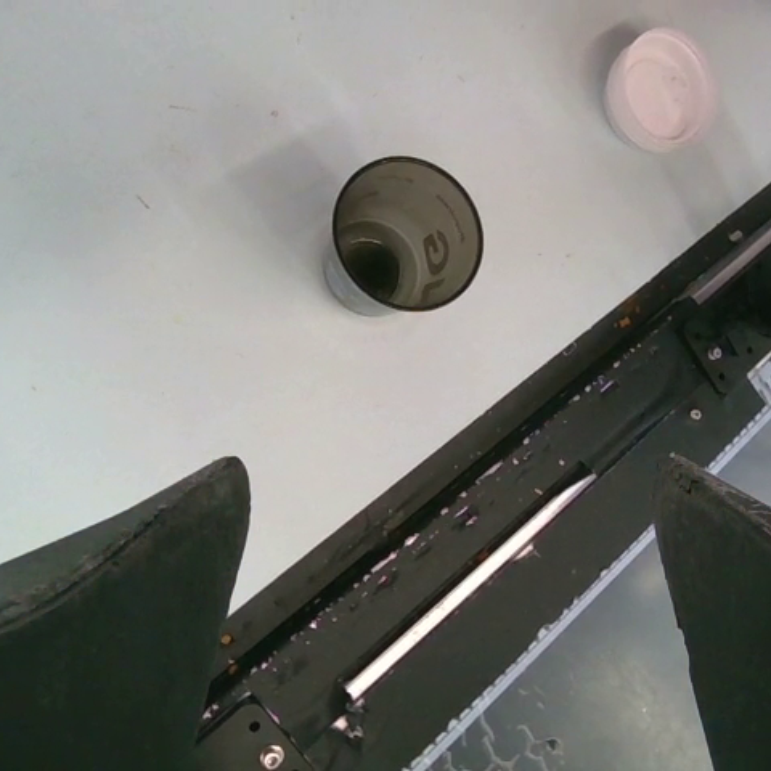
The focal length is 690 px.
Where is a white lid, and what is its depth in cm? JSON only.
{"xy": [659, 95], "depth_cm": 55.6}
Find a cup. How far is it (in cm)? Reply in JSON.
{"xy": [403, 264], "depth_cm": 47.4}
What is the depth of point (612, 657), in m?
0.517
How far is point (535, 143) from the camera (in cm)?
53.5
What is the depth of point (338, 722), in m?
0.435
